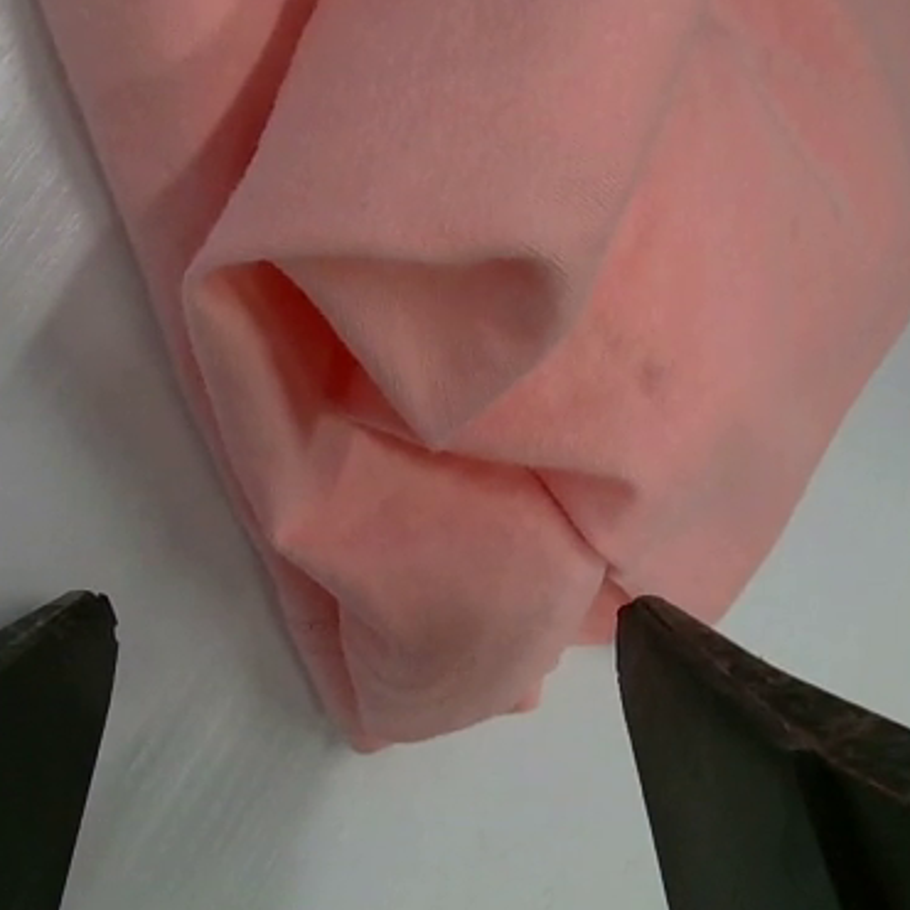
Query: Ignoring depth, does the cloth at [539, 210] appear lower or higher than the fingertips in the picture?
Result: higher
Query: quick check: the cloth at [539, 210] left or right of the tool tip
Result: right
